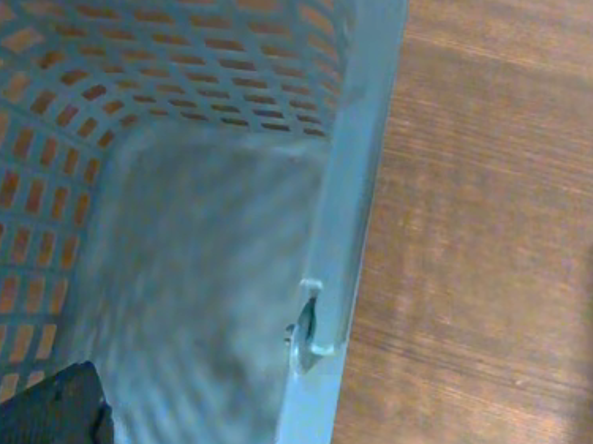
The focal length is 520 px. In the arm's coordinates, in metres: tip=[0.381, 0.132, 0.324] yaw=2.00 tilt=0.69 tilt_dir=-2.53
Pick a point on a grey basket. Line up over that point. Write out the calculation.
Grey basket: pixel (351, 158)
Where the gripper would land: (418, 338)
Error right in the picture ≈ -0.008 m
Error up in the picture ≈ 0.059 m
Picture right, in the arm's axes = (cos(yaw), sin(yaw)) = (cos(2.00), sin(2.00)) = (-0.416, 0.909)
Picture up, in the arm's axes = (-sin(yaw), cos(yaw)) = (-0.909, -0.416)
Move = error right * picture right + error up * picture up = -0.008 * (-0.416, 0.909) + 0.059 * (-0.909, -0.416) = (-0.050, -0.032) m
Target = tip + move = (0.381, 0.132) + (-0.050, -0.032) = (0.331, 0.100) m
Length of the move = sqrt((-0.050)^2 + (-0.032)^2) = 0.059 m
Already lined up (within 0.02 m)? 0.059 >= 0.02, so no
